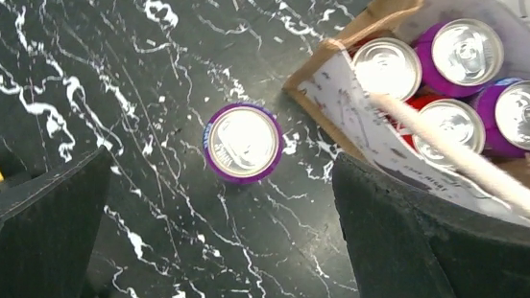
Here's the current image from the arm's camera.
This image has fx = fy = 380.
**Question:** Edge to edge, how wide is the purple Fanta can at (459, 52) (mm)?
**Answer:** around 62 mm

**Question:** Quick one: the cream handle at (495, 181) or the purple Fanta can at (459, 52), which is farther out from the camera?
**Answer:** the purple Fanta can

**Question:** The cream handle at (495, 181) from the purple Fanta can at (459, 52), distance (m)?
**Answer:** around 0.158 m

